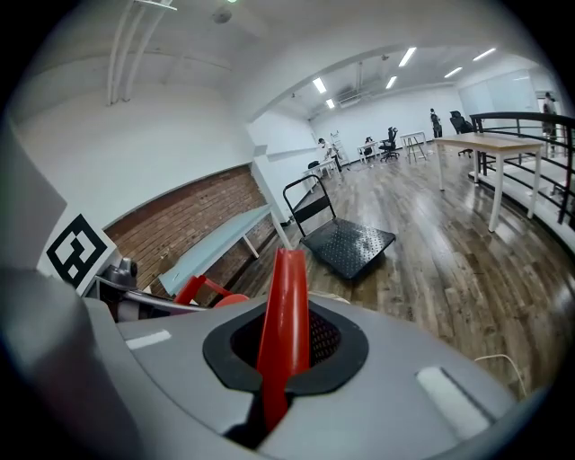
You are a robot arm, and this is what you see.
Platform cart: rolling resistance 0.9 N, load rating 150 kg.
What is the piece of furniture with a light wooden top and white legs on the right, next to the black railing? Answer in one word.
Table

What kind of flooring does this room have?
The room has a wood-look plank floor in brownish-grey tones.

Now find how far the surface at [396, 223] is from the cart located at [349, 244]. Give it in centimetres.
72

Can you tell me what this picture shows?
A fisheye view over a grey gripper with a red piece in its middle shows a bright, white-walled room with tables, chairs, a black platform cart and a few people in the background.

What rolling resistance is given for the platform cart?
0.9 N

